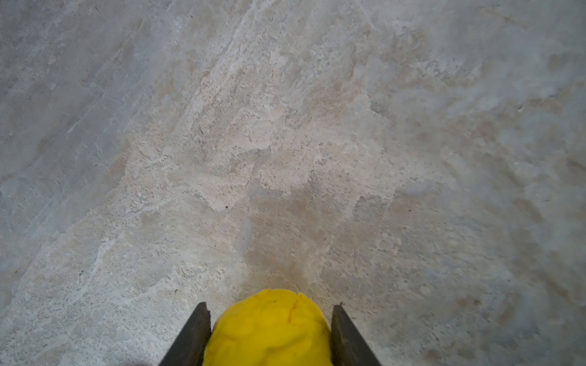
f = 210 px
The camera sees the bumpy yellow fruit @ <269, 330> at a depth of 2.8 inches.
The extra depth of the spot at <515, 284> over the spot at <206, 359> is 1.9 inches.
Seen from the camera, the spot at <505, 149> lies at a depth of 5.3 inches.
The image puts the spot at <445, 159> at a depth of 5.3 inches.
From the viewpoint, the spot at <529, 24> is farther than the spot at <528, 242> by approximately 1.1 inches.
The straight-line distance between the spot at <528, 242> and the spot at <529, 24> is 5.2 inches.
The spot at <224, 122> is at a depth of 6.1 inches.
